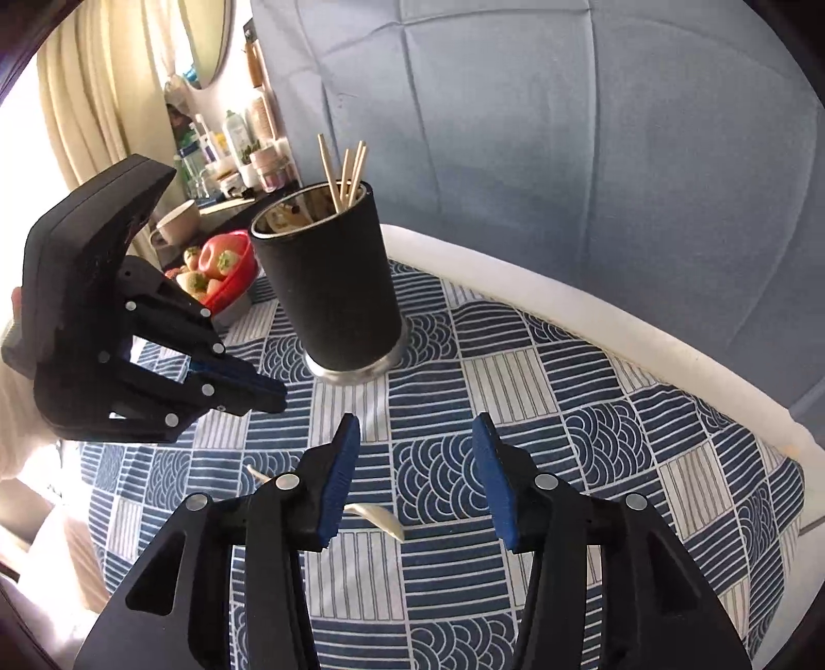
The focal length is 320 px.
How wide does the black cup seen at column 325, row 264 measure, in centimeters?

About 9.7 cm.

